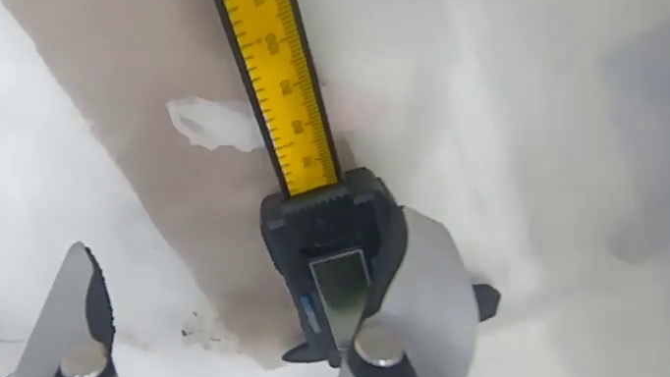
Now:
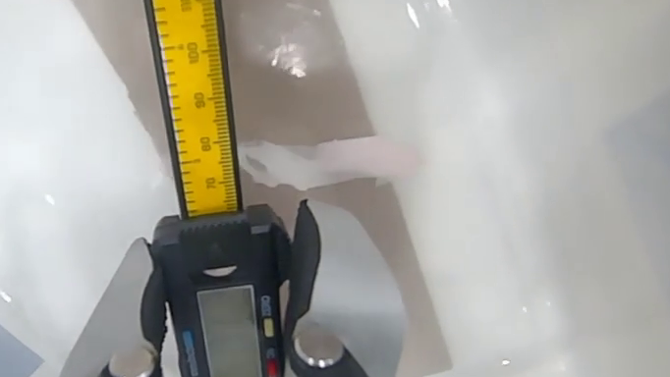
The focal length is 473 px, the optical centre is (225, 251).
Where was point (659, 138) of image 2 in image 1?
[653, 80]
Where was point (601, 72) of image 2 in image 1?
out of view
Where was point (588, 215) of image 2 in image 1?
[567, 166]
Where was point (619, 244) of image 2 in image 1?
[598, 198]
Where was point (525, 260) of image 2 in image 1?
[494, 214]
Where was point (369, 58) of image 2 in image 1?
out of view
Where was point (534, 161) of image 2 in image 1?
[510, 104]
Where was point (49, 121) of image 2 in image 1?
out of view
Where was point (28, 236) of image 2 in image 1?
out of view
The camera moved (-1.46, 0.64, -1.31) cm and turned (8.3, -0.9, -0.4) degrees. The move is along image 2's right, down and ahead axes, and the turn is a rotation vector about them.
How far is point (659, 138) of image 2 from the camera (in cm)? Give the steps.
Same point in image 1: (653, 80)
Lens distortion: too large to triangulate
Depth by eye ≈ 12.4 cm
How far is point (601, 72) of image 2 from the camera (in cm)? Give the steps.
Same point in image 1: out of view, so can't triangulate
Depth by eye ≈ 11.6 cm
